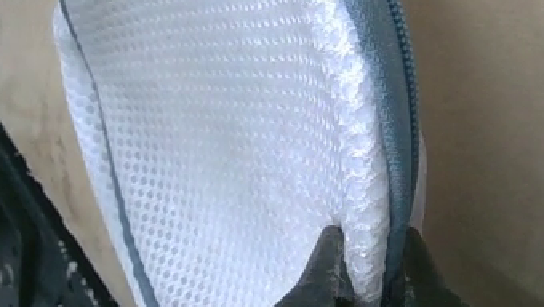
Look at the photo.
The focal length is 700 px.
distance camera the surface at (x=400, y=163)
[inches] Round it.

4 in

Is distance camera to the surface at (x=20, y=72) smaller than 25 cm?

no

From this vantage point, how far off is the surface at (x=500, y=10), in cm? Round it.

13 cm

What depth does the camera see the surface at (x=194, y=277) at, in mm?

209 mm

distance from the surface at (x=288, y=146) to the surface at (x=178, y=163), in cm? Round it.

6 cm

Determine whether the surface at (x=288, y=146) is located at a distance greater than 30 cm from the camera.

no

